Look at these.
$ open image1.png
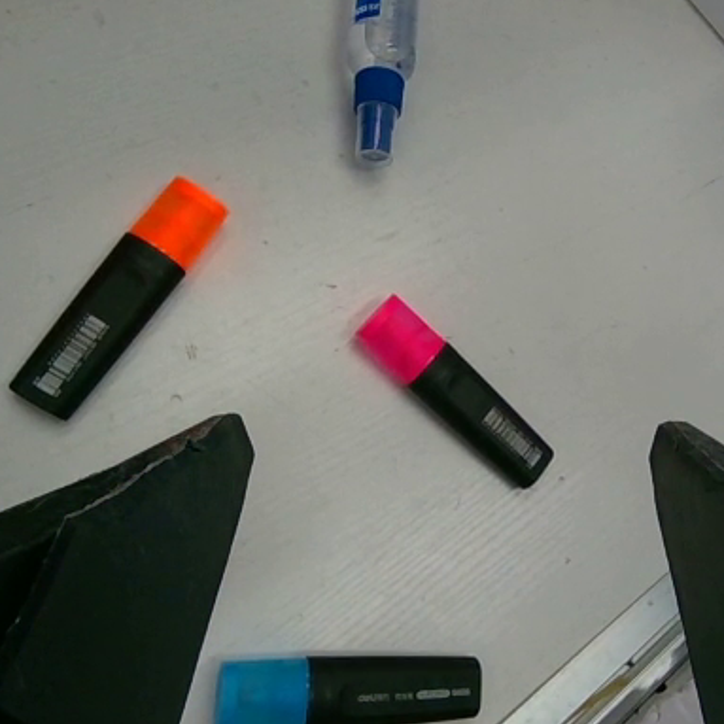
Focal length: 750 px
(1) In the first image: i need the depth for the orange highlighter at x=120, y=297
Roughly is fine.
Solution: About 0.28 meters
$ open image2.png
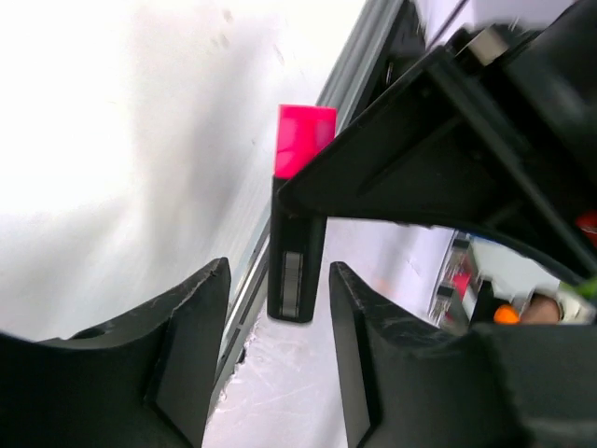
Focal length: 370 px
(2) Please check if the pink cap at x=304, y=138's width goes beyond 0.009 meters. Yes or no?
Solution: Yes
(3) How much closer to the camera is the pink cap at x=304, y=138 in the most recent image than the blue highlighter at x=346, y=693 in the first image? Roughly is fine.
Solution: 0.13 meters
